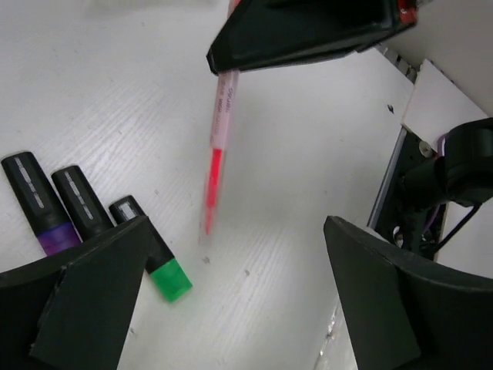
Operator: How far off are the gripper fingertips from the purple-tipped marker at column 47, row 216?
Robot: The purple-tipped marker at column 47, row 216 is 0.188 m away.
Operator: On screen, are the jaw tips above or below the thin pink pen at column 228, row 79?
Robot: In the photo, the jaw tips are below the thin pink pen at column 228, row 79.
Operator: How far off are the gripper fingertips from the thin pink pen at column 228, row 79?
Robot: The thin pink pen at column 228, row 79 is 0.075 m away.
